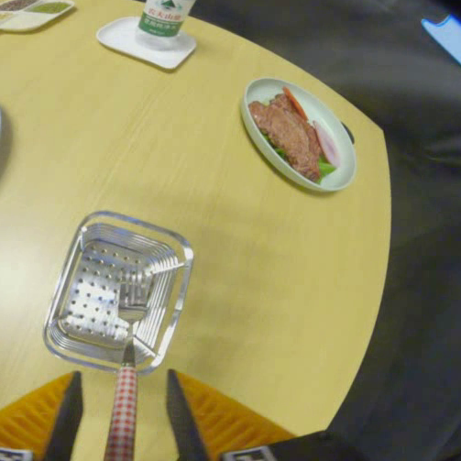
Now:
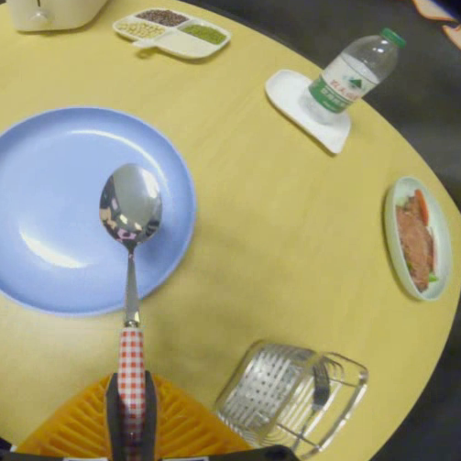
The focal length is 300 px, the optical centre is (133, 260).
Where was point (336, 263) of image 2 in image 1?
[186, 164]
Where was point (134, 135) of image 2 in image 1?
out of view
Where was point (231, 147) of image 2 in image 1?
[56, 86]
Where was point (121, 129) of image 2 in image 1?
out of view
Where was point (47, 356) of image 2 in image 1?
out of view
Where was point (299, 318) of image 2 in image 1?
[147, 221]
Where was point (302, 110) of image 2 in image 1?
[139, 44]
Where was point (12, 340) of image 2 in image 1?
out of view
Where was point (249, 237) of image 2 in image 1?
[73, 153]
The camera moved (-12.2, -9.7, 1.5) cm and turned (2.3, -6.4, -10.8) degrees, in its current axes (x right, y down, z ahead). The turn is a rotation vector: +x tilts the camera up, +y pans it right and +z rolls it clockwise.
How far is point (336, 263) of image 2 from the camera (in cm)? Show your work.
In image 1: (186, 164)
Lens distortion: too large to triangulate
Depth ≈ 29.3 cm
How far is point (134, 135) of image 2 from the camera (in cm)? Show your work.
In image 1: out of view, so can't triangulate
Depth ≈ 27.7 cm
